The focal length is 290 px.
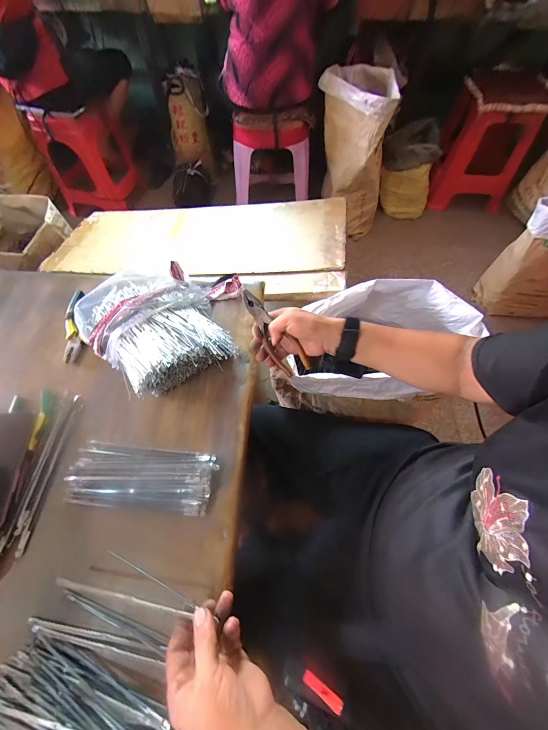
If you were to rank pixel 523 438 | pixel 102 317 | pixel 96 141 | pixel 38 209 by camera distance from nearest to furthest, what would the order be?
pixel 523 438 < pixel 102 317 < pixel 38 209 < pixel 96 141

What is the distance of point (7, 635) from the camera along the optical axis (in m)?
0.33

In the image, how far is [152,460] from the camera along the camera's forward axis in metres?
0.41

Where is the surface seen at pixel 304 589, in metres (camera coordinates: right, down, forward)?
(0.046, 0.338, 0.443)

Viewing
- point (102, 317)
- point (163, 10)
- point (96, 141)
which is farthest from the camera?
point (96, 141)

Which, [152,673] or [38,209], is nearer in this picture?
[152,673]

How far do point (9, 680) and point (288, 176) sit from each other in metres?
2.17

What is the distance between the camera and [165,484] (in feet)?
1.27

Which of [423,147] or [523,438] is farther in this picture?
[423,147]

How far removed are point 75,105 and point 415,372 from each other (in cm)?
185.2

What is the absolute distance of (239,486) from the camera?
0.40 m

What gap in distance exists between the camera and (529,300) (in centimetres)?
135.3

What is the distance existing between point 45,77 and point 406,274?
1.92 metres

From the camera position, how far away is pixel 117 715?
0.951ft

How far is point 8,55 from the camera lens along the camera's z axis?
1111 millimetres

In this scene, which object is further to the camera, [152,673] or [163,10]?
[163,10]

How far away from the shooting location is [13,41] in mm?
1095

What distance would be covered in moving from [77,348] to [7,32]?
57.59 inches

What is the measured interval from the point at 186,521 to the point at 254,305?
309 millimetres

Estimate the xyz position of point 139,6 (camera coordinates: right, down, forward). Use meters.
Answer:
(-0.549, -1.468, 1.202)

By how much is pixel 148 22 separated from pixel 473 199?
7.080 ft

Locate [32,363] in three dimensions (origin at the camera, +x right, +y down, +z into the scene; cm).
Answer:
(-40.8, -0.2, 49.6)

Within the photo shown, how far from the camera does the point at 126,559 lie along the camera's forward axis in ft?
1.20
